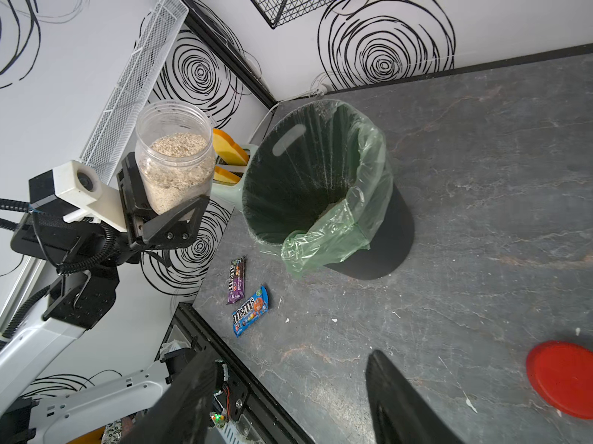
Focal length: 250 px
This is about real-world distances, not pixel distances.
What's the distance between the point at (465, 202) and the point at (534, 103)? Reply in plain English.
Around 178 mm, point to point.
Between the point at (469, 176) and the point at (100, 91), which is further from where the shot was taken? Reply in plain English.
The point at (100, 91), by depth.
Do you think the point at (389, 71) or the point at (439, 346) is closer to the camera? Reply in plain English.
I'd say the point at (439, 346).
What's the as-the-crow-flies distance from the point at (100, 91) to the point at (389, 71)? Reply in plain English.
Best guess: 696 mm.
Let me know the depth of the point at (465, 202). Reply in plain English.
Estimated at 417 mm.
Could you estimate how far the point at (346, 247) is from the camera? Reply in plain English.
Roughly 303 mm.
